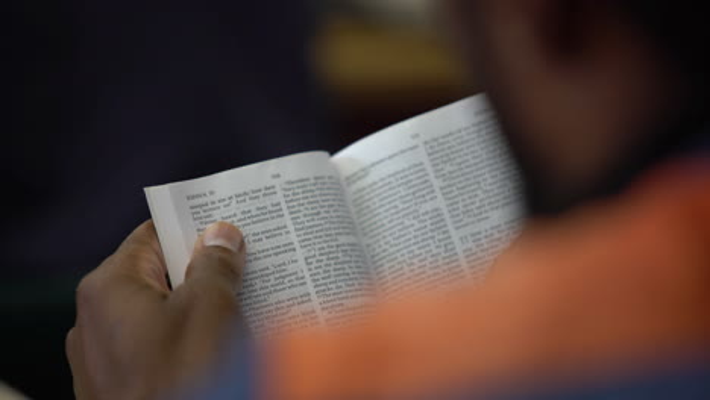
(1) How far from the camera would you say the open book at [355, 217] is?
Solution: 0.756 metres
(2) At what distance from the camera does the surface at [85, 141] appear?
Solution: 1.033 metres
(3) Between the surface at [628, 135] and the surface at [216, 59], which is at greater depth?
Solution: The surface at [216, 59]
